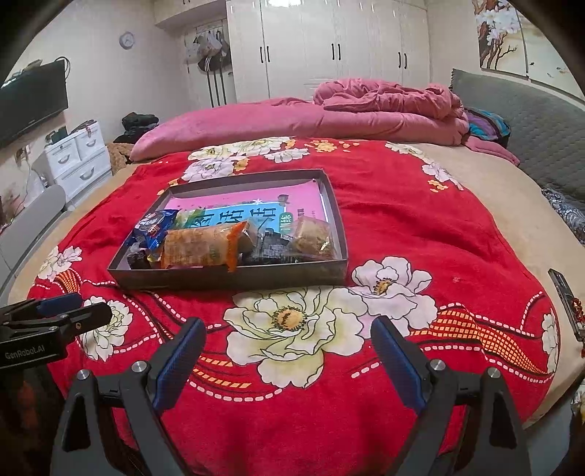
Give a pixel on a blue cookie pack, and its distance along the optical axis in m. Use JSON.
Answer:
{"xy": [154, 225], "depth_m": 0.253}

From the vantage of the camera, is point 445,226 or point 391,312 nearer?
point 391,312

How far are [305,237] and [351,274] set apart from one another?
0.064 metres

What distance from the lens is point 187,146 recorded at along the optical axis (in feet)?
2.161

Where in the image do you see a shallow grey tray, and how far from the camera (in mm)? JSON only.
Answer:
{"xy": [227, 280], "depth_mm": 227}

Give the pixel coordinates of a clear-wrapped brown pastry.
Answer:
[313, 238]

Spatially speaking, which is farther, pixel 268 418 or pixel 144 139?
pixel 144 139

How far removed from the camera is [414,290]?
0.201 metres

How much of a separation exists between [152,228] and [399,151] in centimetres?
55.6

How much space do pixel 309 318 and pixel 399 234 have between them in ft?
0.592

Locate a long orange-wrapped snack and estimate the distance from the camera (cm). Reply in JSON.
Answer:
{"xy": [199, 249], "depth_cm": 20.9}

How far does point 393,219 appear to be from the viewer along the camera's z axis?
0.978ft

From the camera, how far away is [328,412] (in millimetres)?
135

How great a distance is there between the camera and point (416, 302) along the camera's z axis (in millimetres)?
190

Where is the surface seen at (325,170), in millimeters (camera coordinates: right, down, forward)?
(70, -168, 412)

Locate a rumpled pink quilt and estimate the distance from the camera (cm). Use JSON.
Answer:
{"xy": [384, 106], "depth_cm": 66.5}

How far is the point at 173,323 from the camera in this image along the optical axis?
20.5 cm

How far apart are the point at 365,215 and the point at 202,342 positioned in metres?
0.277

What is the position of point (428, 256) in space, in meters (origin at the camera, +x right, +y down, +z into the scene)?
(0.167, 0.000, 0.234)

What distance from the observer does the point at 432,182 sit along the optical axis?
0.366m

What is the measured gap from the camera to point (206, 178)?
46.4 cm

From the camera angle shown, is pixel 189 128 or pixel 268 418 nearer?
pixel 268 418

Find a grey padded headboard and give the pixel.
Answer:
(548, 117)
